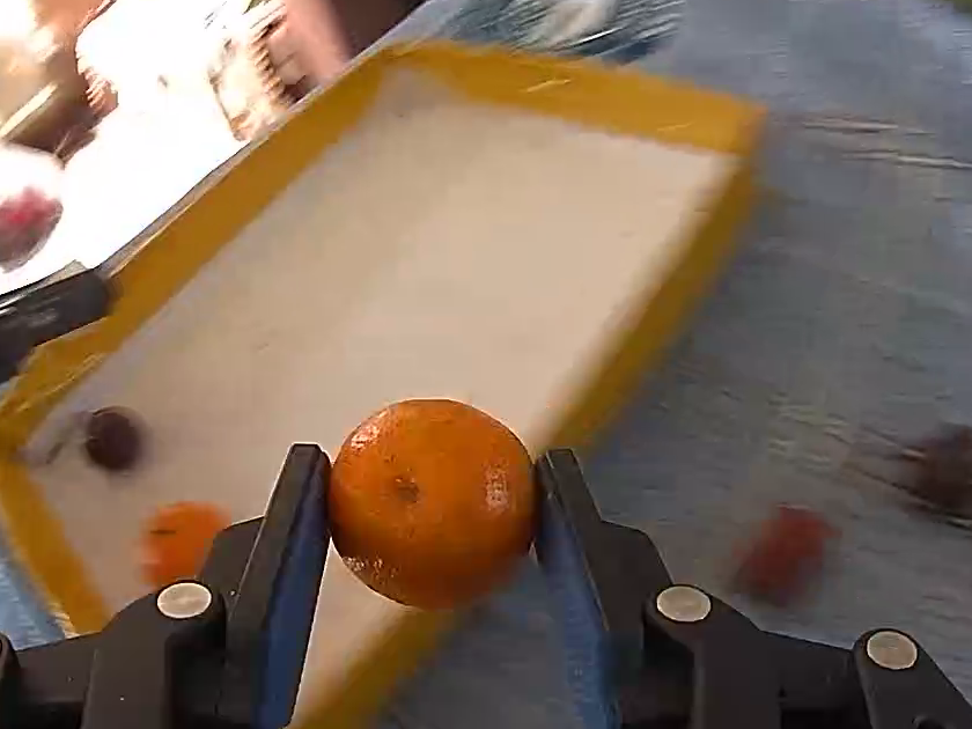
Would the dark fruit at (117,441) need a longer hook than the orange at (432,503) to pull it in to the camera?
yes
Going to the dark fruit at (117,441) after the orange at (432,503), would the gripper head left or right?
left
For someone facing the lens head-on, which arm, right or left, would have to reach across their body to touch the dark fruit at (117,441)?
left
